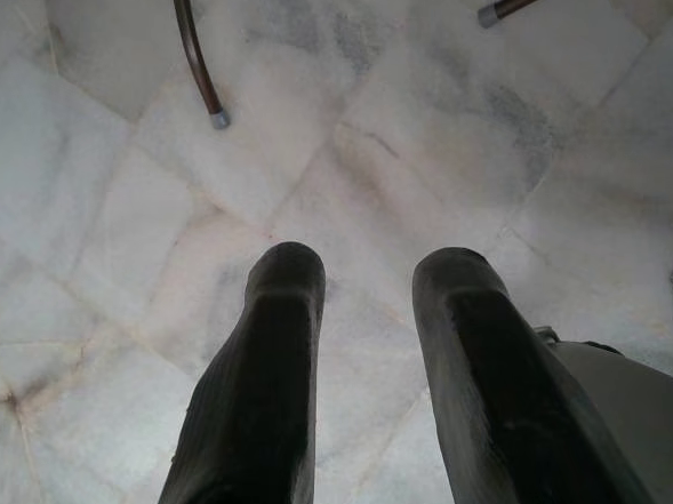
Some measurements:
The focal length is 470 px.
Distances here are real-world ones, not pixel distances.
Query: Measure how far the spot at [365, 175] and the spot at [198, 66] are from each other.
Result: I get 259 millimetres.
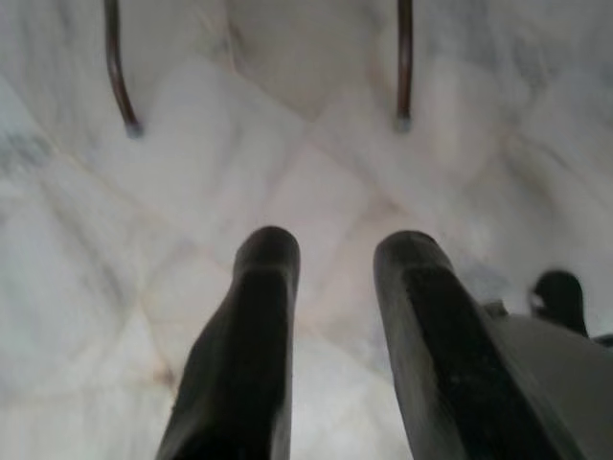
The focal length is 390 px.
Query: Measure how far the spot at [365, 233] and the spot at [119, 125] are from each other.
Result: I get 467 millimetres.
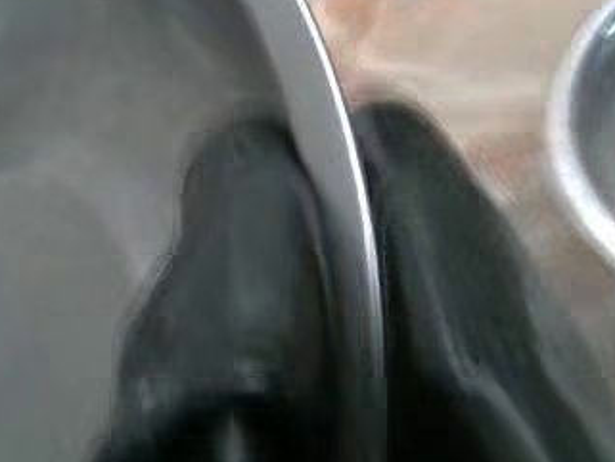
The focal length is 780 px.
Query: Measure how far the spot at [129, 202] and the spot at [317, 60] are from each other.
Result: I get 61 millimetres.
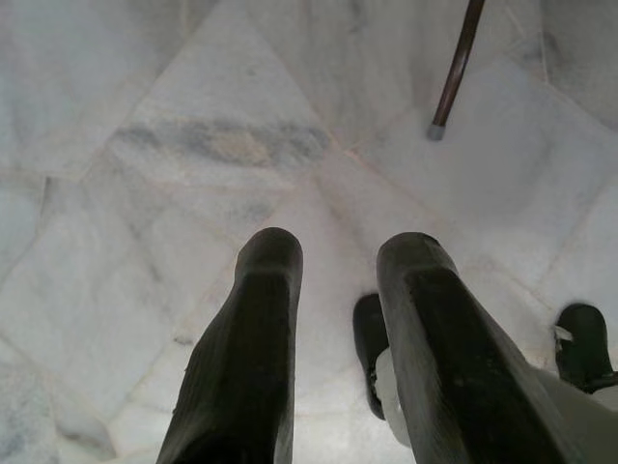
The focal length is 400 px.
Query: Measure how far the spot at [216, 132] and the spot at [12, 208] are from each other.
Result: I get 391 millimetres.
